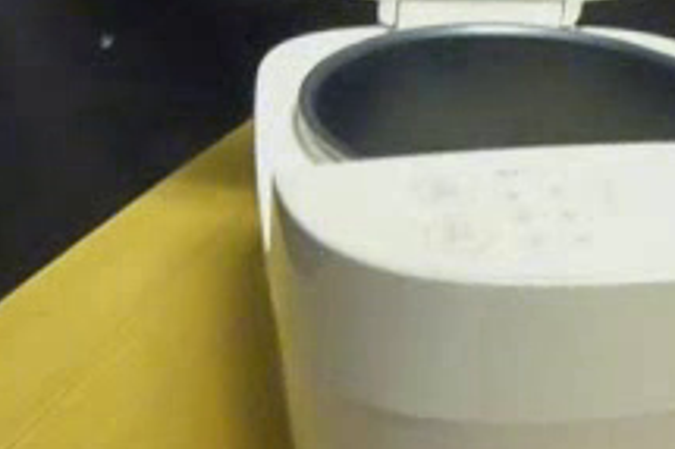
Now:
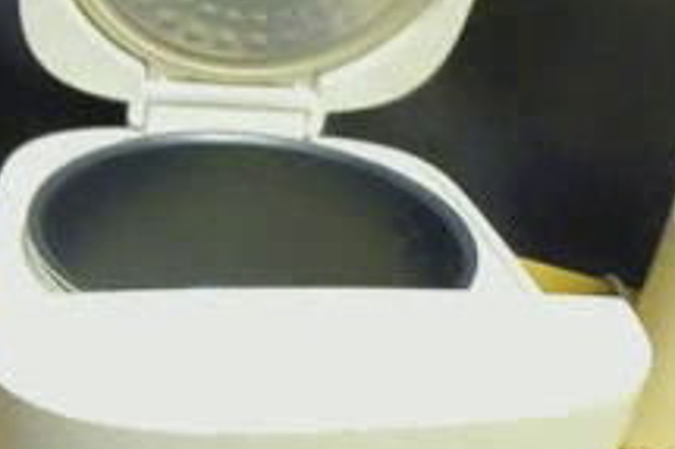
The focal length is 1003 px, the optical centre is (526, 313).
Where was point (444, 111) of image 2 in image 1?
out of view
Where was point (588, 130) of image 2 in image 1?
out of view
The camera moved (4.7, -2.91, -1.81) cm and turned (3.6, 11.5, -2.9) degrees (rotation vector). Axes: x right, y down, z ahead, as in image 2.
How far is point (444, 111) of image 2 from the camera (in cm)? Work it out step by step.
Match in image 1: out of view, so can't triangulate
Depth ≈ 80.2 cm
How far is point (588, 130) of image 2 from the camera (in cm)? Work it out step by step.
Match in image 1: out of view, so can't triangulate
Depth ≈ 80.5 cm
